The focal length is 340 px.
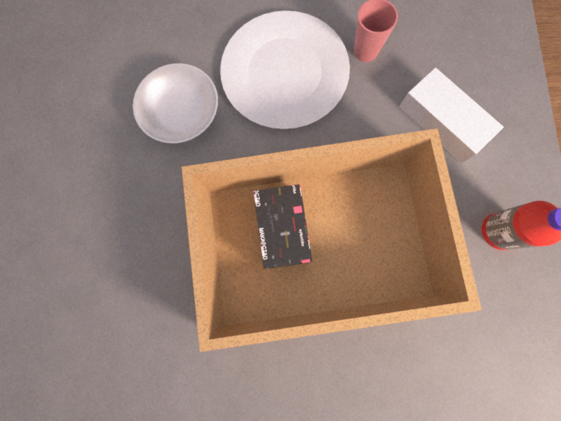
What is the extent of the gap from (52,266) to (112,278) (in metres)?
0.112

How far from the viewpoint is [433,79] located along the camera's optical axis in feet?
1.939

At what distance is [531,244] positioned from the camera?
0.500m

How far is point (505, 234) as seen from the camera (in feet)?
1.746

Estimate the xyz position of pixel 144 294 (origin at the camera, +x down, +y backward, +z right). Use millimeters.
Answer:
(145, -593, -235)

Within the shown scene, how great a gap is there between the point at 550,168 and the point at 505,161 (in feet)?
0.251

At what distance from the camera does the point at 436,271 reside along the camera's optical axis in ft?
1.802

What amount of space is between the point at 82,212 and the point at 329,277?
1.498 ft

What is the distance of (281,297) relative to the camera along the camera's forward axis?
1.911 ft

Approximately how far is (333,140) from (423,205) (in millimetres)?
194

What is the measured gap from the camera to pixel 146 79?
0.623 meters

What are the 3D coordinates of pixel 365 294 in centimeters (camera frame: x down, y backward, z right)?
(14.1, -57.9, 14.2)

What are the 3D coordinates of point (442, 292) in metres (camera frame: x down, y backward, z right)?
(0.128, -0.540, 0.254)

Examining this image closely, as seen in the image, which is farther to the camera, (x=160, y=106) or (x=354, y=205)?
(x=160, y=106)

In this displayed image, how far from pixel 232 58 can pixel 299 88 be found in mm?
139

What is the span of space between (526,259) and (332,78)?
0.465 m

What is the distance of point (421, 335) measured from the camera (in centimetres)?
56.8

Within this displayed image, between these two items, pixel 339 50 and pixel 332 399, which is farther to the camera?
pixel 339 50

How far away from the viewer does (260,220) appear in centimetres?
53.9

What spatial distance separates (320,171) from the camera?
0.588 meters
